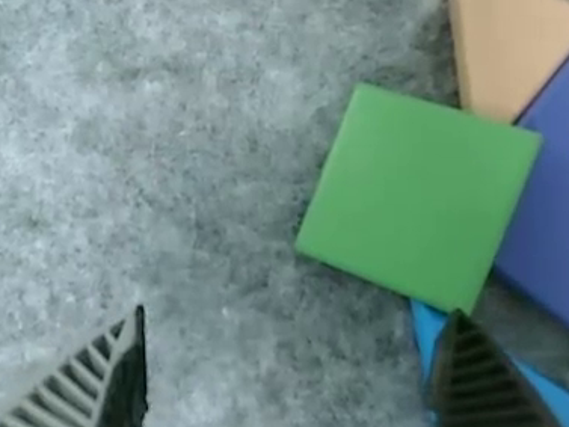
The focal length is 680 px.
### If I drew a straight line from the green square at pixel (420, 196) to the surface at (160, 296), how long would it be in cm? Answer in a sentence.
Going straight from the green square at pixel (420, 196) to the surface at (160, 296) covers 5.6 centimetres.

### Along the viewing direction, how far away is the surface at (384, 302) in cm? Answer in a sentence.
From the lens, the surface at (384, 302) is about 14.3 centimetres away.

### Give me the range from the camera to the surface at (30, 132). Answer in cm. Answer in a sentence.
The image puts the surface at (30, 132) at a depth of 13.9 centimetres.

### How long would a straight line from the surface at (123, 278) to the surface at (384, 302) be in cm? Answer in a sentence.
Between the surface at (123, 278) and the surface at (384, 302), the distance is 5.4 centimetres.

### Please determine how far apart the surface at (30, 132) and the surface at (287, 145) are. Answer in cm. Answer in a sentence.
Between the surface at (30, 132) and the surface at (287, 145), the distance is 5.4 centimetres.

